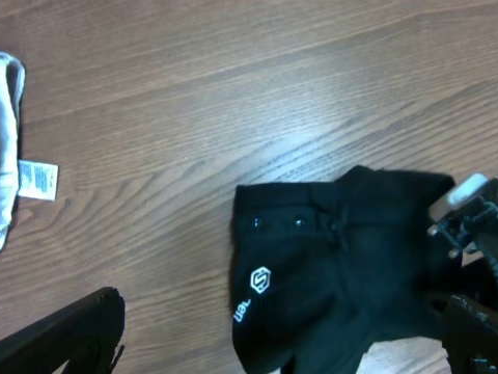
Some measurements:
The small white logo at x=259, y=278 lies, in relation to the white tag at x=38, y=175, on the right side of it in the image.
The way the white tag must go, vertically in the frame, to land at the small white logo is down.
